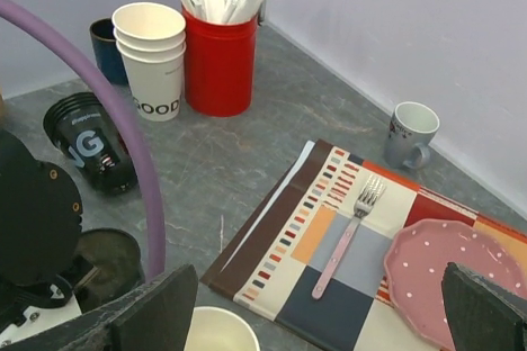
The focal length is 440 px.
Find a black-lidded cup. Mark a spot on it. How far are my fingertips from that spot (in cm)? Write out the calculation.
Where the fingertips would meet: pixel (318, 274), depth ≈ 14.9 cm
Black-lidded cup: pixel (80, 127), depth ≈ 51.4 cm
Ahead = object depth - fingertip depth = 51.4 - 14.9 = 36.5 cm
Right of the fingertips ≈ -28.5 cm
Down from the fingertips ≈ -12.1 cm
Total distance = √(ahead² + right² + down²) = √(36.5² + (-28.5)² + (-12.1)²) = 47.9 cm
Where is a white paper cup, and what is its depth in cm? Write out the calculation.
Location: (154, 79)
Opposite edges: (129, 81), (183, 83)
Size in pixels = √((183 - 129)² + (83 - 81)²) = 54 px
True size ≈ 7.2 cm
Depth = focal length × true size / size in pixels = 440 × 7.2 / 54 = 58.7 cm
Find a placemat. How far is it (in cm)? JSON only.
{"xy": [267, 270], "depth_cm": 52.9}
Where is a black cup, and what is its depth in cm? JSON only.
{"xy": [109, 62], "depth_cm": 65.4}
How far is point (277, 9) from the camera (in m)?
0.904
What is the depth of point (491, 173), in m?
0.723
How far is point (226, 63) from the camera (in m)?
0.621
